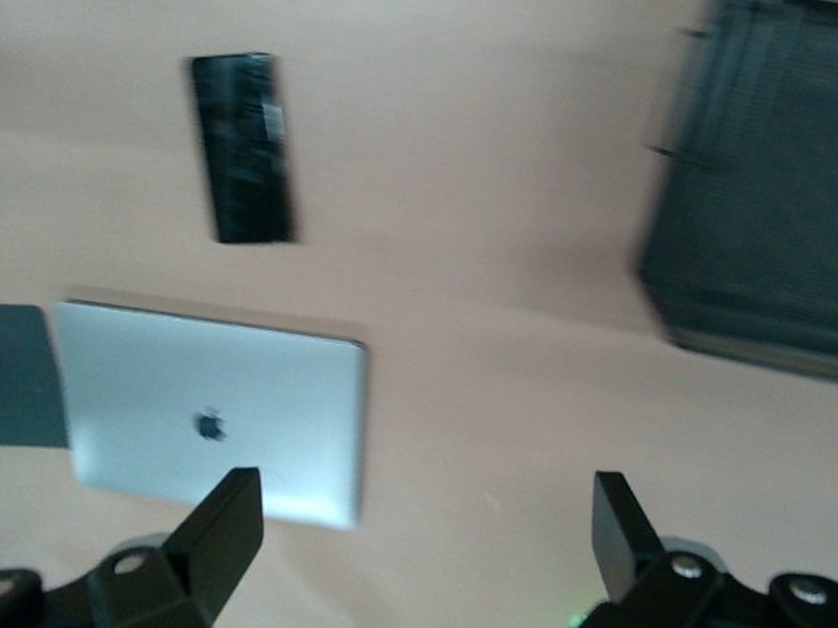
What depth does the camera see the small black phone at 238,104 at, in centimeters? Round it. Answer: Roughly 47 cm.
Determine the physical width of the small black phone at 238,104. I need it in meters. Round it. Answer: Roughly 0.07 m.
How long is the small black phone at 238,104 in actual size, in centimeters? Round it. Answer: Roughly 16 cm.
